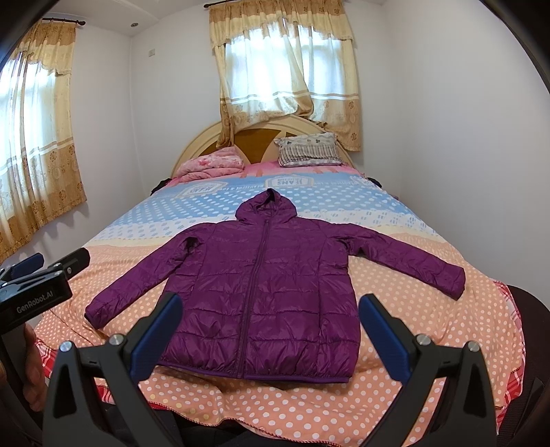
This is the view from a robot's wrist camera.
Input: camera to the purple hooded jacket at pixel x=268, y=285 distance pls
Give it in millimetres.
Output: Somewhere near 440 mm.
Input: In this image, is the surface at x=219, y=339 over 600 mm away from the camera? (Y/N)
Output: N
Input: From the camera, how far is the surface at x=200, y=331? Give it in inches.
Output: The surface at x=200, y=331 sits about 14 in away.
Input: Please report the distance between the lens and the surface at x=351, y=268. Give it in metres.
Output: Roughly 0.49 m from the viewpoint.
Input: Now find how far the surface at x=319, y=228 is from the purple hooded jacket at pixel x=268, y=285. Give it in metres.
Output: That's roughly 0.31 m.
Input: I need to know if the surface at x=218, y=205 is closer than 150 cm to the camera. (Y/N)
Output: Y
